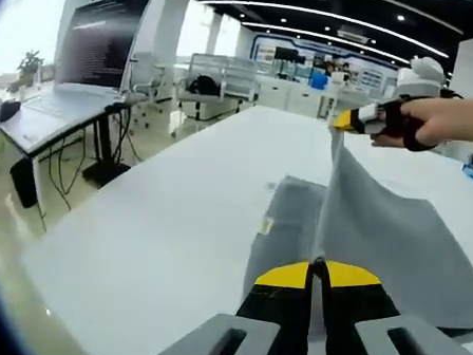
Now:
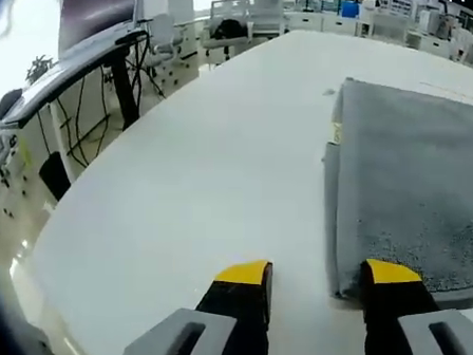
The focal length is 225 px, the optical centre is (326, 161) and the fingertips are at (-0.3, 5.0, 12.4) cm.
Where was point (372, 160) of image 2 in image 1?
[281, 248]
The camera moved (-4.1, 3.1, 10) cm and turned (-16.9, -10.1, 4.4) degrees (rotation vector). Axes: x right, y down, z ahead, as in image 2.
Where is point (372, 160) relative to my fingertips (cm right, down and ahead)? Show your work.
Match in image 1: (281, 248)
Lens distortion: too large to triangulate
Estimated depth ≈ 20.4 cm
Right of the camera = (x - centre x) × depth / focal length = (372 - 326) × 20.4 / 225 = 4.2 cm
Down from the camera = (y - centre y) × depth / focal length = (160 - 161) × 20.4 / 225 = -0.1 cm
Offset = (right, down, depth) - fingertips = (4.2, -0.1, 20.4) - (-0.3, 5.0, 12.4) = (4.5, -5.1, 8.0) cm
Between the fingers? no
